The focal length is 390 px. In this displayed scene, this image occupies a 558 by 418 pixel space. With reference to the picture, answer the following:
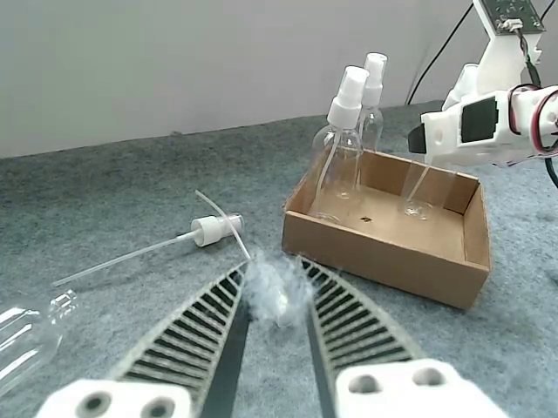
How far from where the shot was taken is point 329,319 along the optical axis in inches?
3.94

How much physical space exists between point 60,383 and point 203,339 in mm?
176

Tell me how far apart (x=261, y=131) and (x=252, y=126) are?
18 millimetres

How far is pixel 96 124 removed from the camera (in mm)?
438

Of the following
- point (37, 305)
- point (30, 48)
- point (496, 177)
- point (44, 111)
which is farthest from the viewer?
point (496, 177)

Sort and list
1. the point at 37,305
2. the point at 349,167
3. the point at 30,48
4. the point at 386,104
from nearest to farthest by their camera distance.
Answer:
the point at 37,305
the point at 349,167
the point at 30,48
the point at 386,104

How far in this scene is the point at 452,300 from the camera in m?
0.294

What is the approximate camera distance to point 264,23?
1.562 feet

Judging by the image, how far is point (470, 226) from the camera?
1.205ft

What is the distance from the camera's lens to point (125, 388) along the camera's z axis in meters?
0.075

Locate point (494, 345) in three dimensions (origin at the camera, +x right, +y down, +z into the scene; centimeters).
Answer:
(14.8, 9.3, 27.2)

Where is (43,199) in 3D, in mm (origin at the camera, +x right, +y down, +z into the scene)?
(-214, -10, 357)

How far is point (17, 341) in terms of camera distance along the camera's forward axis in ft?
0.780

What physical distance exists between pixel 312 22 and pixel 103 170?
31.8 centimetres

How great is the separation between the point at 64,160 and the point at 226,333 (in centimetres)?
39.1

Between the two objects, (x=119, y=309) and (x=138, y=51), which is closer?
(x=119, y=309)

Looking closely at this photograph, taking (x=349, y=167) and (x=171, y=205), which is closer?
(x=349, y=167)

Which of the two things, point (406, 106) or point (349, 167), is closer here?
point (349, 167)

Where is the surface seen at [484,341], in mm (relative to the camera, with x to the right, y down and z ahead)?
(142, 91, 274)

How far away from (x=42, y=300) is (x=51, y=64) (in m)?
0.245

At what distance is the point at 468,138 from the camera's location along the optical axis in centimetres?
25.7

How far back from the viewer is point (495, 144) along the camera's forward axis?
237mm

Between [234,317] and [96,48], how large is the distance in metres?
0.391
